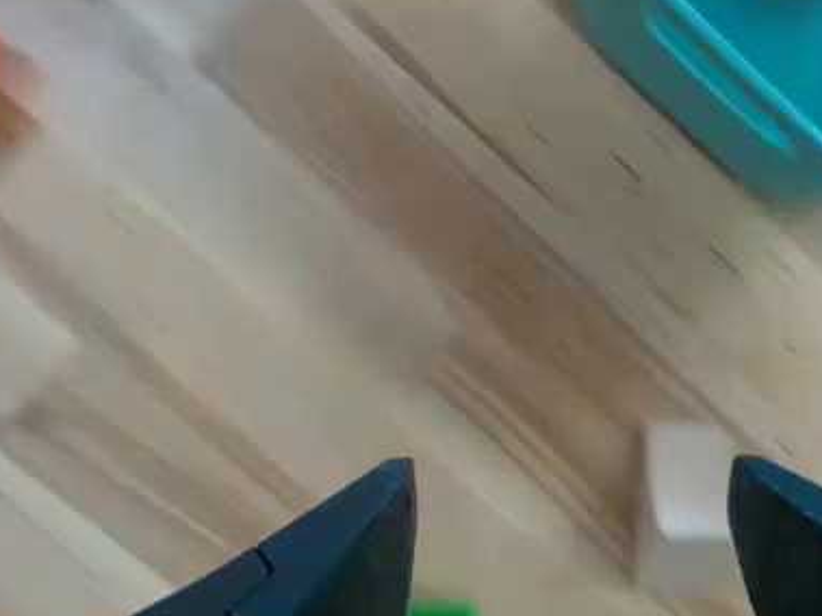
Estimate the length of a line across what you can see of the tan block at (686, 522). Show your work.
Real span ≈ 5.9 cm
Edges: (686, 424), (686, 597)
Span in pixels = 597 - 424 = 173 px
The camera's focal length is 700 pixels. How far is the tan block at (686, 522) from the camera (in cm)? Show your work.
Depth = focal length × real span / span in pixels = 700 × 5.9 / 173 = 23.9 cm
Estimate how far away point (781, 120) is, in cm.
16.3
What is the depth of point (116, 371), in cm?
22.4
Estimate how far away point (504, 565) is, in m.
0.238
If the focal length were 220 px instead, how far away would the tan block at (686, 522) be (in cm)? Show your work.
Depth = focal length × real span / span in pixels = 220 × 5.9 / 173 = 7.5 cm
